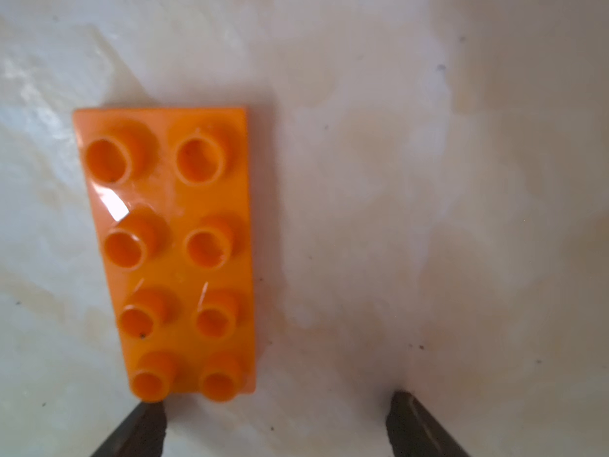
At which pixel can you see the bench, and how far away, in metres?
(516, 147), 0.077 metres

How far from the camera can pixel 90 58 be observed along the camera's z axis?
0.062 m

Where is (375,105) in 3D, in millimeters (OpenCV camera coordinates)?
(15, -24, 71)

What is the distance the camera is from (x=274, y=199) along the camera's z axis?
0.249ft

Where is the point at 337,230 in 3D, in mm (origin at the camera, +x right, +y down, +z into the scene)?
(7, 0, 80)

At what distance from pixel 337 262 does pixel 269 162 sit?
29 mm

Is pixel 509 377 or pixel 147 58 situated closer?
pixel 147 58

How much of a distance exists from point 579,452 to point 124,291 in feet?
0.481

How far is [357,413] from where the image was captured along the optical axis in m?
0.102

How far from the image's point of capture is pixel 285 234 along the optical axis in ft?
0.260

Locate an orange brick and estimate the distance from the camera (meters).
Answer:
(172, 248), 0.070 meters

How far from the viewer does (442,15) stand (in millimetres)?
66

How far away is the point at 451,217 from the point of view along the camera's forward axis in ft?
0.268

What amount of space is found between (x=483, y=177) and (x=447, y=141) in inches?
0.48

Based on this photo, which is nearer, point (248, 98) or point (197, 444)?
point (248, 98)

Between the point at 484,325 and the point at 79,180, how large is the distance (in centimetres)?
10.7

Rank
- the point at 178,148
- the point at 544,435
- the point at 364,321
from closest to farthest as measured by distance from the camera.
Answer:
1. the point at 178,148
2. the point at 364,321
3. the point at 544,435

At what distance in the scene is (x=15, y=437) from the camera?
3.77 inches

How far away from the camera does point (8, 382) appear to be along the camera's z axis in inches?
3.48
